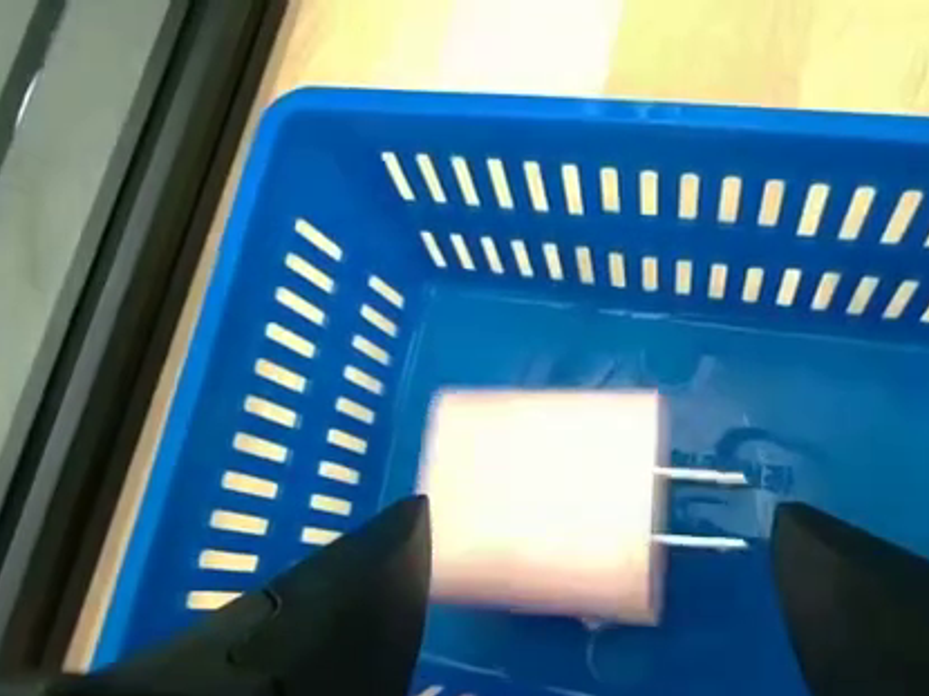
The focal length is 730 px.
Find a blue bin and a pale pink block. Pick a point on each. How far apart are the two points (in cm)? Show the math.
Blue bin: pixel (332, 247), depth ≈ 14.1 cm
Pale pink block: pixel (547, 502), depth ≈ 12.7 cm
Difference in the image plane ≈ 6.3 cm
Depth difference = 14.1 - 12.7 = 1.4 cm
Straight-line distance = √(difference in the image plane² + depth difference²) = √(6.3² + 1.4²) = 6.5 cm
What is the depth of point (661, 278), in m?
0.149
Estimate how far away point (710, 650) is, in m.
0.140
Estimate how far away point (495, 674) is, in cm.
14.5
